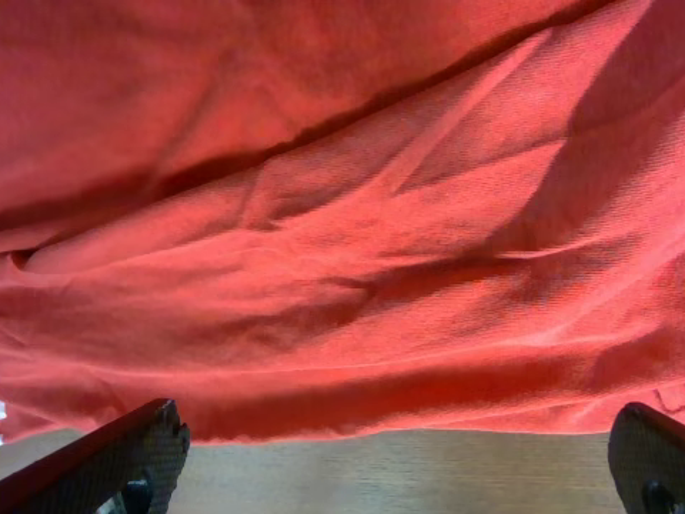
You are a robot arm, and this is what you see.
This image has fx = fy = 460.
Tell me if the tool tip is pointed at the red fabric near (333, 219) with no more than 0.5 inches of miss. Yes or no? no
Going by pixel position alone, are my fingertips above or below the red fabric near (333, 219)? The fingertips appear below the red fabric near (333, 219) in the picture.
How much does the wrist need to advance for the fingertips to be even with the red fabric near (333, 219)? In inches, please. Roughly 3 inches ahead of the tips.
